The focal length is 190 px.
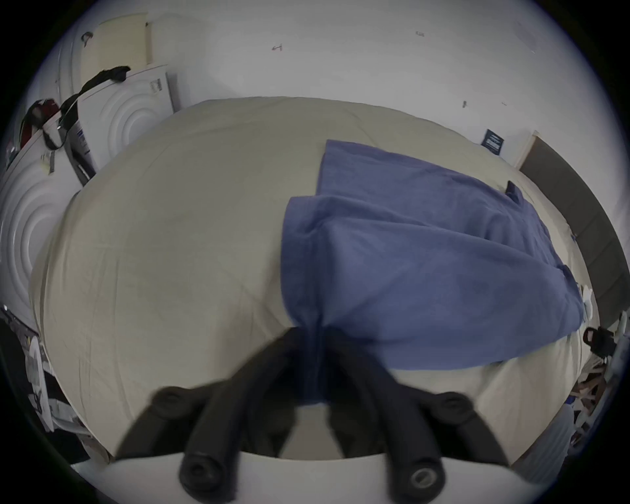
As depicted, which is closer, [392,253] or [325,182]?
[392,253]

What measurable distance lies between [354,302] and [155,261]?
18.3 cm

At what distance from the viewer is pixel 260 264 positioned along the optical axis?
14.3 centimetres

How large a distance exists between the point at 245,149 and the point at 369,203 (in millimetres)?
214

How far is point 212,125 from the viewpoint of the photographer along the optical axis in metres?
0.345

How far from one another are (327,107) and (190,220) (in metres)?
0.559

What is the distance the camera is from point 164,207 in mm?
176

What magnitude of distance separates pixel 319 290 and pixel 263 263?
49 millimetres

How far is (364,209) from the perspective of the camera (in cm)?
17.0

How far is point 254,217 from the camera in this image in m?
0.171

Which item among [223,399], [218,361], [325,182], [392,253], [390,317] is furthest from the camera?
[325,182]

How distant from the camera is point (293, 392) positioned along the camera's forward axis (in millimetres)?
74

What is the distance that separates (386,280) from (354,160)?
0.183 m

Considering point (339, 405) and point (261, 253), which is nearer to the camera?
point (339, 405)

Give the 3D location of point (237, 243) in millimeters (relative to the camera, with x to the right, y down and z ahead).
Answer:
(-68, -8, 152)

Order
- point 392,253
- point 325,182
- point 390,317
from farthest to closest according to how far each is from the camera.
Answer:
point 325,182, point 392,253, point 390,317

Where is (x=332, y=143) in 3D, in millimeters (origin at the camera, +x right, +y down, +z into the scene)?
(27, -174, 263)

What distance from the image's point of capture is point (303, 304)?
0.126m

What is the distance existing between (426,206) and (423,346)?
15.9cm

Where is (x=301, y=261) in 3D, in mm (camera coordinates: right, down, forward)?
(-11, 6, 145)

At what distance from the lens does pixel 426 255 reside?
0.145m

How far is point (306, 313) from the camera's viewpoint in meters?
0.121

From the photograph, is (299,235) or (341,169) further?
(341,169)
